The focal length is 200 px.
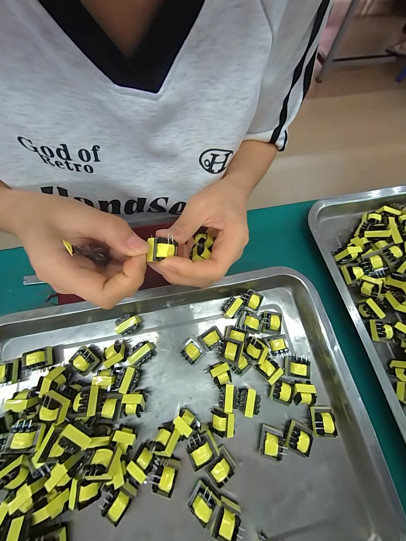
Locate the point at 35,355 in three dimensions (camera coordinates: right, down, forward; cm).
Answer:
(-17.3, 8.8, 20.9)

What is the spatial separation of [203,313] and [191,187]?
0.534 ft

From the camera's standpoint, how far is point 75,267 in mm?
137

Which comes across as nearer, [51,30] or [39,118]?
[51,30]

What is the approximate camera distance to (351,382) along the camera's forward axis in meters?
0.208

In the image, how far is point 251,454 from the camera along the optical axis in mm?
204

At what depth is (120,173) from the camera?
22.7 cm

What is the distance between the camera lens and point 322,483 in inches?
7.72

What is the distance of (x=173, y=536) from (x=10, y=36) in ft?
1.372

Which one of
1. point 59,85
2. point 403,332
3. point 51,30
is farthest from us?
point 403,332

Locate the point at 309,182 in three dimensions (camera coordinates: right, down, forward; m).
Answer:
(1.188, -0.980, 2.265)

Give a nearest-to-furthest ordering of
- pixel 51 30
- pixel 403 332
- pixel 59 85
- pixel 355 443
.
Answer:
pixel 51 30, pixel 59 85, pixel 355 443, pixel 403 332

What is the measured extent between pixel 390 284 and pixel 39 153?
16.06 inches

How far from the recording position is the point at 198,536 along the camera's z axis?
182 millimetres

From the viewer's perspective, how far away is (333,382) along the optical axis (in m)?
0.218

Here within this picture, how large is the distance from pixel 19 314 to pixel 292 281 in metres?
0.314

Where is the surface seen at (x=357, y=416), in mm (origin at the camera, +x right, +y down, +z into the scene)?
(152, 144, 200)

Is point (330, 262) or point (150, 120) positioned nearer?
point (150, 120)

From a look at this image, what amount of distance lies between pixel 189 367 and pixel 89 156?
0.250 meters

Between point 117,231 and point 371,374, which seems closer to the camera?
point 117,231

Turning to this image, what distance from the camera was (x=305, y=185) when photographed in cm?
230.8

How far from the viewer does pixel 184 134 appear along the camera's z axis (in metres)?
0.217

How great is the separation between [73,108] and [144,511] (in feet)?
1.221
